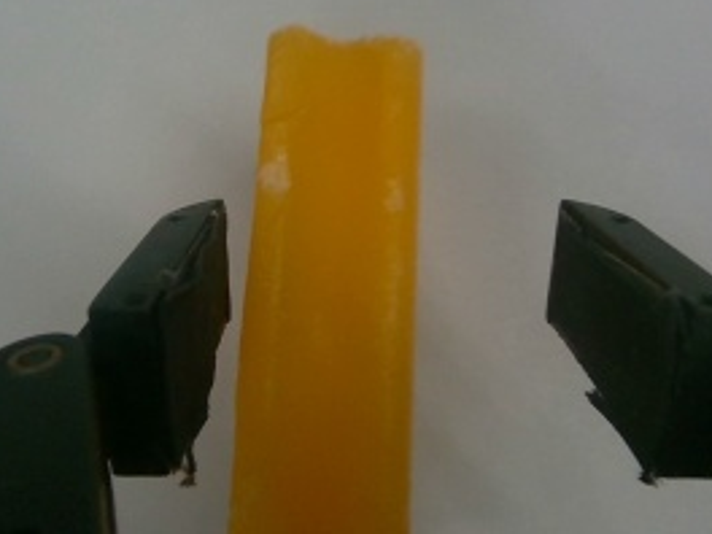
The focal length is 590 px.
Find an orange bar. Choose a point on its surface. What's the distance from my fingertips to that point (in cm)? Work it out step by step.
Where the fingertips would meet: at (387, 244), depth ≈ 11.2 cm
Orange bar: at (319, 481), depth ≈ 9.0 cm
Forward = object depth - fingertip depth = 9.0 - 11.2 = -2.2 cm
Right of the fingertips ≈ -1.2 cm
Down from the fingertips ≈ 3.5 cm
Straight-line distance = √(forward² + right² + down²) = √((-2.2)² + (-1.2)² + 3.5²) = 4.3 cm
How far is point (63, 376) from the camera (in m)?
0.06
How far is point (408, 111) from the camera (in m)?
0.10
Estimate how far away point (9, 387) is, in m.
0.06
